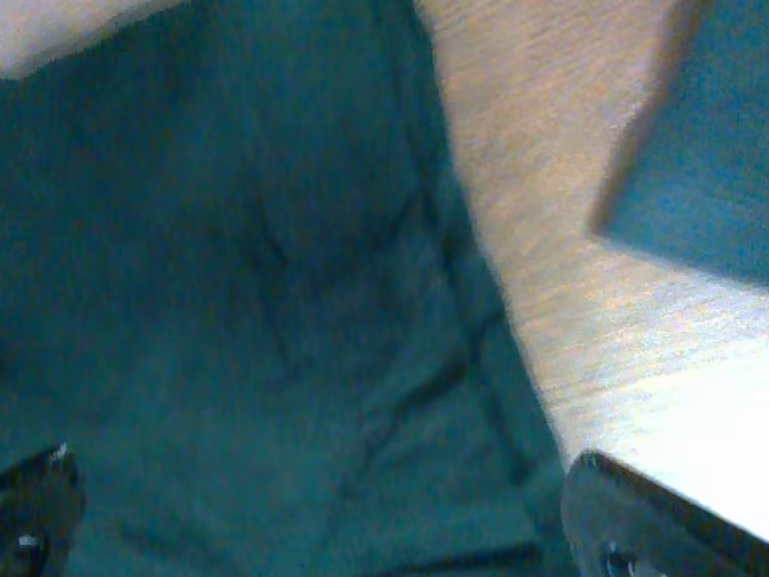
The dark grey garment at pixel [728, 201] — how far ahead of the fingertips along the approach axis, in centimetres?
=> Around 7.5 centimetres
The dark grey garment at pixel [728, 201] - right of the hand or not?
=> Yep
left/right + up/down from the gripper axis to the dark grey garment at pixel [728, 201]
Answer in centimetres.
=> Right: 11.7 centimetres, up: 3.2 centimetres
